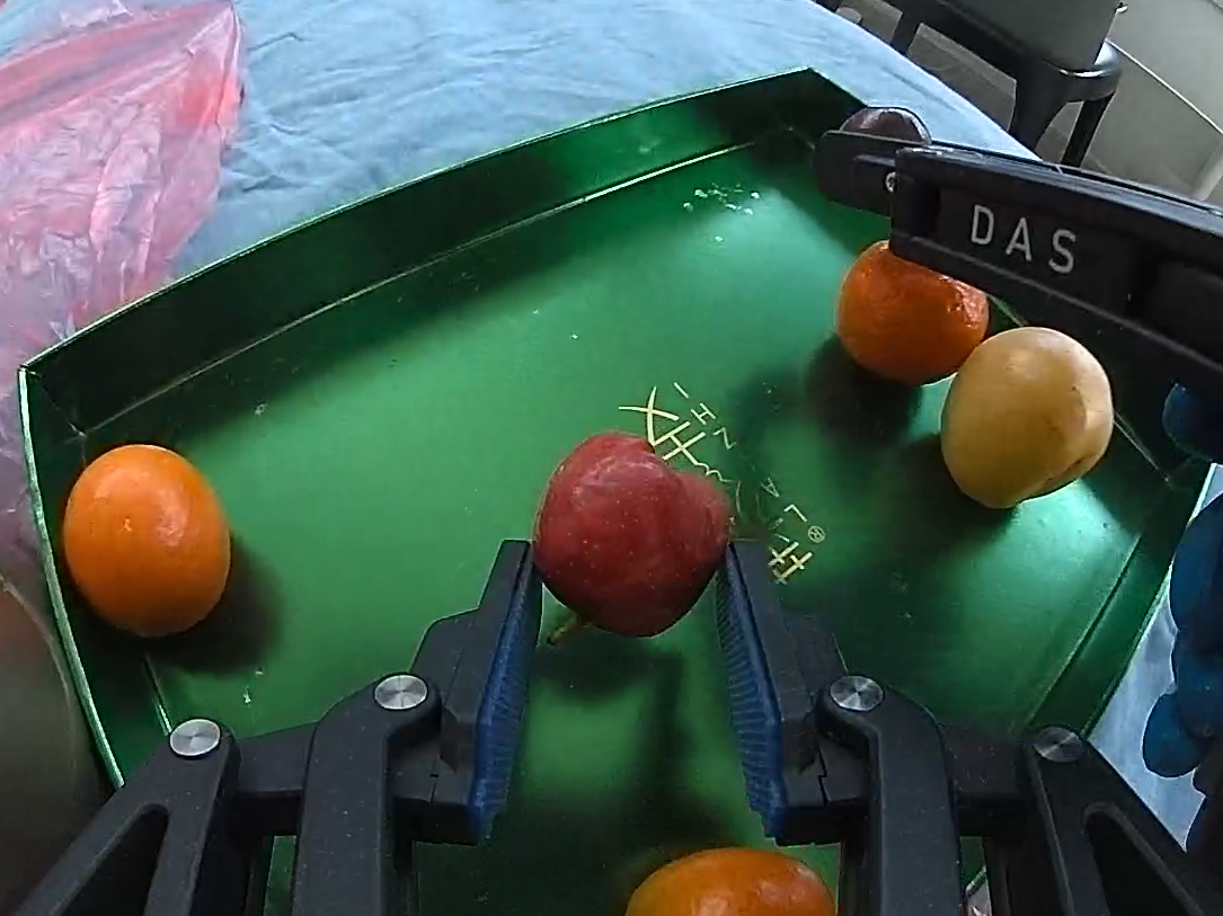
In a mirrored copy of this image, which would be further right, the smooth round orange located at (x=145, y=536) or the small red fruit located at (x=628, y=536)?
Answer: the smooth round orange
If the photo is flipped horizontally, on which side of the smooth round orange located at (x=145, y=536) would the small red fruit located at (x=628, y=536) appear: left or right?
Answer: left
